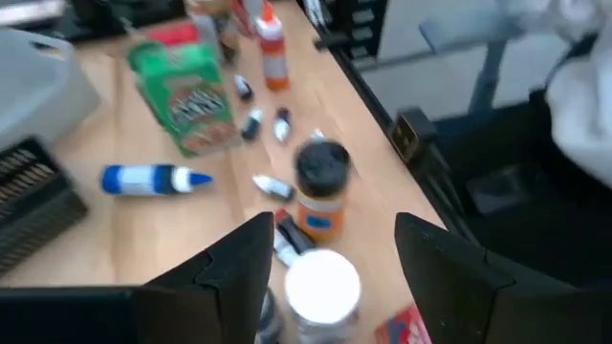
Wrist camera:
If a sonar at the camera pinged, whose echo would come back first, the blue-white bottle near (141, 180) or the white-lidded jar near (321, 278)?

the white-lidded jar

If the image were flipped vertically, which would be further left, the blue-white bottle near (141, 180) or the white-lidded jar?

the blue-white bottle

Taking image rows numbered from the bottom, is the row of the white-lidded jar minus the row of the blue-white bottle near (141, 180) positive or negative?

negative

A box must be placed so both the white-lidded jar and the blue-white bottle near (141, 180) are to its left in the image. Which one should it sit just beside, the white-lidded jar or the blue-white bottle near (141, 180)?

the white-lidded jar

